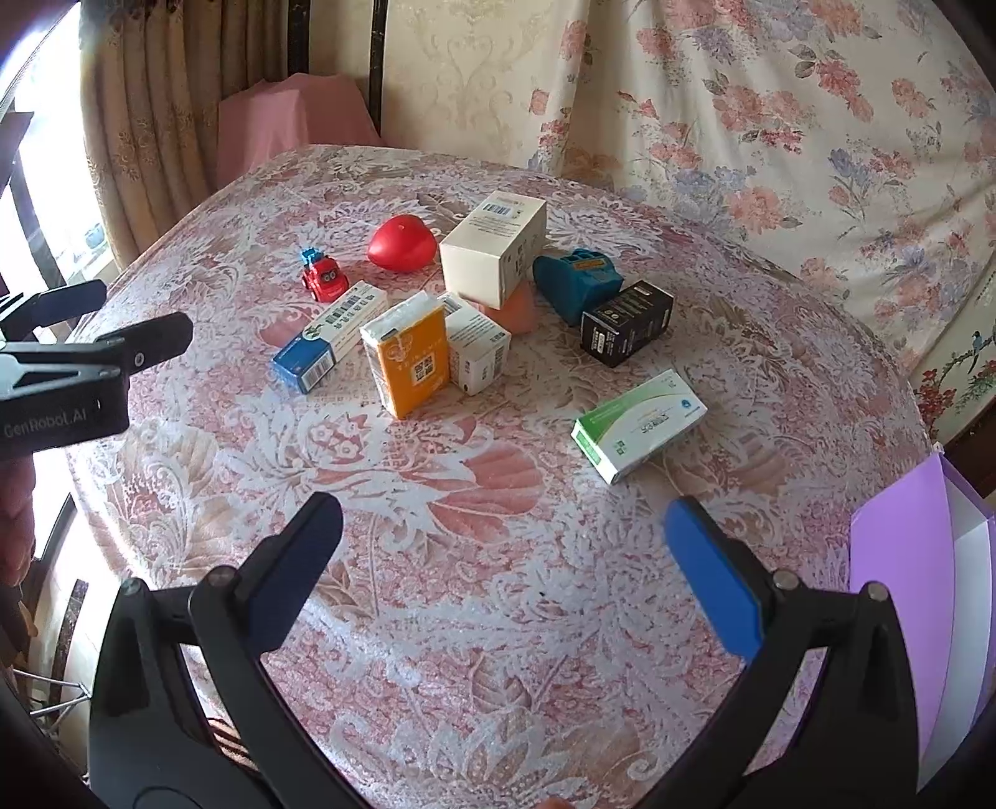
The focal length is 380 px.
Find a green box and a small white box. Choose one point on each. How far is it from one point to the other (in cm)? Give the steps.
Green box: pixel (638, 424), depth ≈ 25.3 cm
Small white box: pixel (480, 349), depth ≈ 25.9 cm
Gap in the image plane ≈ 12.0 cm
Depth gap = 25.9 - 25.3 = 0.6 cm
Straight-line distance = sqrt(gap in the image plane^2 + depth gap^2) = sqrt(12.0^2 + 0.6^2) = 12.0 cm
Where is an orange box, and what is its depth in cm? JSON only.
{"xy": [408, 358], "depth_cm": 22.9}
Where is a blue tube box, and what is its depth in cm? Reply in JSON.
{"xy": [330, 336], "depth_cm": 27.0}
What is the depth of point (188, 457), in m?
0.214
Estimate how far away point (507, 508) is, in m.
0.227
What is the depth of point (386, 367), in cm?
22.2
